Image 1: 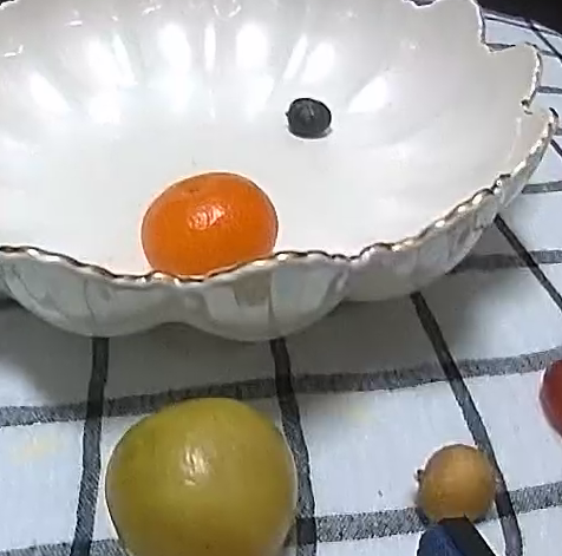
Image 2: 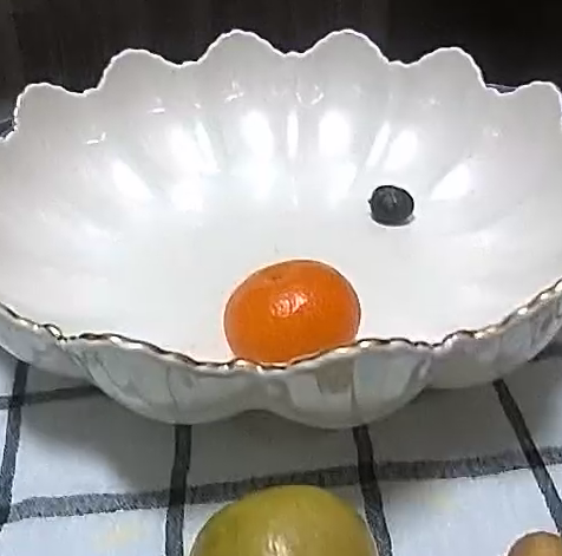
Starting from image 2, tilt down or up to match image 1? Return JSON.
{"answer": "down"}
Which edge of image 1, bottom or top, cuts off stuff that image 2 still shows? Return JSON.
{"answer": "top"}
